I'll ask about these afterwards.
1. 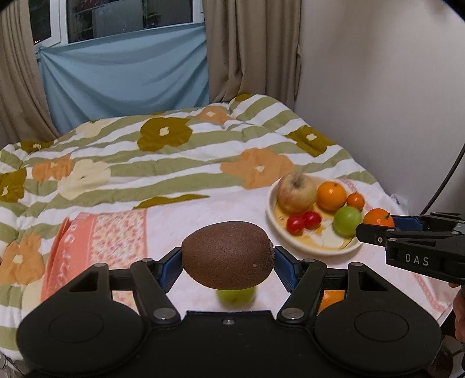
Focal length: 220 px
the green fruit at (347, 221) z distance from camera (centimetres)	32.9
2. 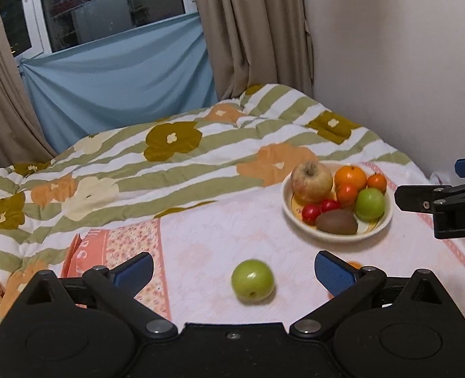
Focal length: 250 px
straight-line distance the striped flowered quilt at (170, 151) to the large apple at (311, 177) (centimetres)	71.1
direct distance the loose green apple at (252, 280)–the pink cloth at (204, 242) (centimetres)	13.5
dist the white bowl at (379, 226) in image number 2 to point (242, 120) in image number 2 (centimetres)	92.7
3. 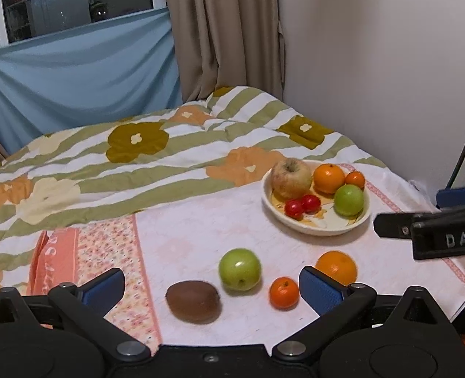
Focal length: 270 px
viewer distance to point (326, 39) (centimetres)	115.0
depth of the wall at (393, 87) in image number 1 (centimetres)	67.5
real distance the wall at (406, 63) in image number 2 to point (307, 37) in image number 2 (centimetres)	69.0
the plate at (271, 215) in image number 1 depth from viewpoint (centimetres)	34.8
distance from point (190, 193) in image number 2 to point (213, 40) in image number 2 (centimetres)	89.4
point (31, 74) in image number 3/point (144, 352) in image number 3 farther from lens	point (31, 74) in image number 3
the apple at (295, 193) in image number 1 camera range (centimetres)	35.2
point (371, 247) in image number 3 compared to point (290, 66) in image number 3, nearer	point (371, 247) in image number 3
